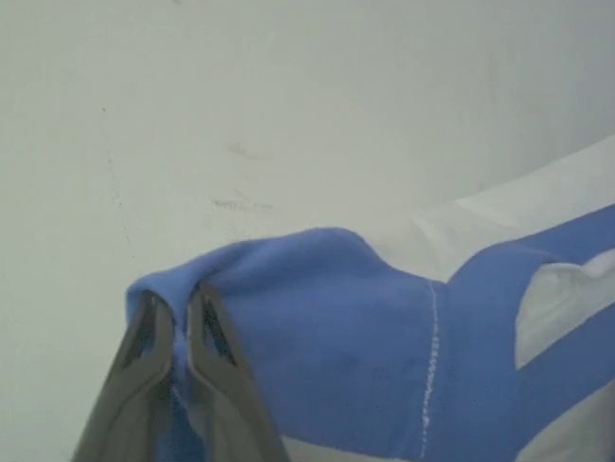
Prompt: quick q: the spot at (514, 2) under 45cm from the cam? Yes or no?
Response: yes

